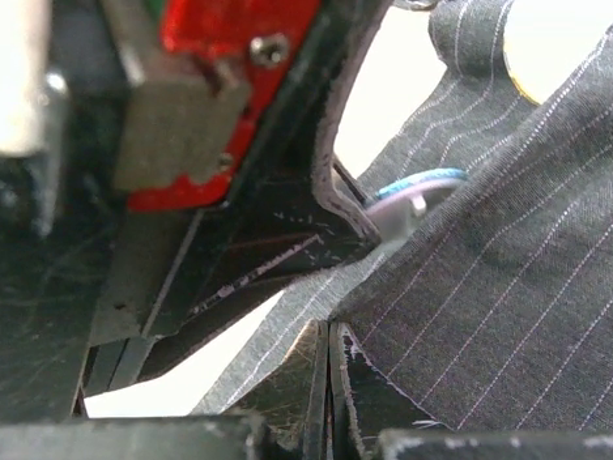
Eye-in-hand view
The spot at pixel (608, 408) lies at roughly 11.9cm from the camera.
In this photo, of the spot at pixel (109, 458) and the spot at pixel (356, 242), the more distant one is the spot at pixel (356, 242).
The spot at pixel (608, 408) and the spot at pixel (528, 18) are 10.8cm apart.
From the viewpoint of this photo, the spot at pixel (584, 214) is 12.9cm away.
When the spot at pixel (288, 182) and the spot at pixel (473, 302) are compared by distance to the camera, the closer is the spot at pixel (288, 182).
